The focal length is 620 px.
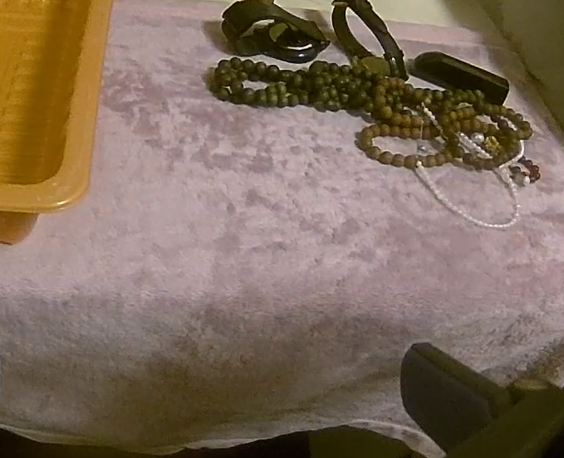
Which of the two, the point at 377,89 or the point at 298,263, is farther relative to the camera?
the point at 377,89

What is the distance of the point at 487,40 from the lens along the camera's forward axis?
52.8cm

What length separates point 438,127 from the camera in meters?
0.406

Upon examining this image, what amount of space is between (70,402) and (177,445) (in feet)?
0.257

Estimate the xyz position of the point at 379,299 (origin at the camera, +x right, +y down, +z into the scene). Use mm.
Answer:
(51, 36, 319)

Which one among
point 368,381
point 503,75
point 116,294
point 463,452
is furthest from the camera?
point 503,75

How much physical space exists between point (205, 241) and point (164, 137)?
0.075 meters

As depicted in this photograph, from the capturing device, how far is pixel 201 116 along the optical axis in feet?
1.198

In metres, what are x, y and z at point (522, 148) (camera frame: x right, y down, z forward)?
(0.176, -0.056, 0.426)

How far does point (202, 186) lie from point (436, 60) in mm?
226

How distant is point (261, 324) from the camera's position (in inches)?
11.94

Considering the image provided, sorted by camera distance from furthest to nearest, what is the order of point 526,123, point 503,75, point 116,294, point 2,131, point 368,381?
point 503,75, point 526,123, point 368,381, point 2,131, point 116,294

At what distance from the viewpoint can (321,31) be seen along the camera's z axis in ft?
1.518

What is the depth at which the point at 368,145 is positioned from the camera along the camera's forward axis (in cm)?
38.4

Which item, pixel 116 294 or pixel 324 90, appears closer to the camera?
pixel 116 294

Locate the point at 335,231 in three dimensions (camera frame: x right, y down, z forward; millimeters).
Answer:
(29, 1, 337)

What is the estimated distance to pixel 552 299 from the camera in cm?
35.6

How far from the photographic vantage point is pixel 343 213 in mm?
347

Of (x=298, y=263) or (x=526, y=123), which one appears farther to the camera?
(x=526, y=123)

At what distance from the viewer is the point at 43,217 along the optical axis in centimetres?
28.9

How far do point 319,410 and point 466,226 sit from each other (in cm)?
14.1

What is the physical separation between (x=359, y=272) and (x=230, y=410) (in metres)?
0.109

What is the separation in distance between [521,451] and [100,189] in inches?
10.70
